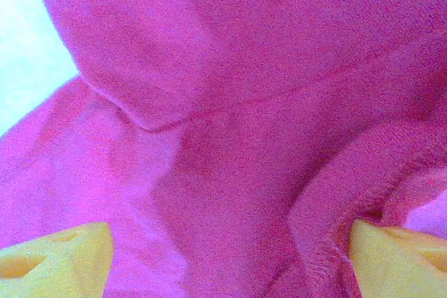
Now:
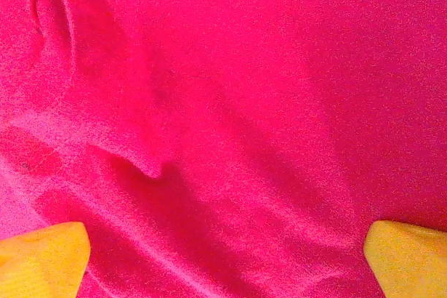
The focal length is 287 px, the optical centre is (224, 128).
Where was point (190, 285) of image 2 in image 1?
out of view
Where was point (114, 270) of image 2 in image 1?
out of view
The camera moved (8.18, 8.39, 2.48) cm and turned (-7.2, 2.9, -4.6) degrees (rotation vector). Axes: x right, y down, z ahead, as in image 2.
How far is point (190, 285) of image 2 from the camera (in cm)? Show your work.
Same point in image 1: out of view, so can't triangulate
Depth by eye: about 11.1 cm
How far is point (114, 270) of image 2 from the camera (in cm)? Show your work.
Same point in image 1: out of view, so can't triangulate
Depth by eye: about 11.4 cm
